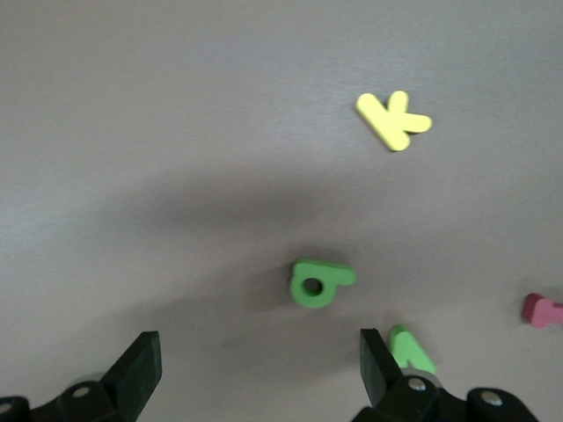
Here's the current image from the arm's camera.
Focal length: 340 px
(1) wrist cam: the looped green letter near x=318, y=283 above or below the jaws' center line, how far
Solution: 1.8 cm up.
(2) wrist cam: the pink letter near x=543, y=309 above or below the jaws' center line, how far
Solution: 0.7 cm up.
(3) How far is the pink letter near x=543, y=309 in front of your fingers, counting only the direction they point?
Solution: 1.1 cm.
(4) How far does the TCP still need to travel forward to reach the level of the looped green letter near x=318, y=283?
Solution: 2.3 cm.
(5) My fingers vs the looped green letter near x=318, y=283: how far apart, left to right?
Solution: 3.0 cm to the right.
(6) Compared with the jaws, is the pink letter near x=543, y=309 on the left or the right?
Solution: Right.
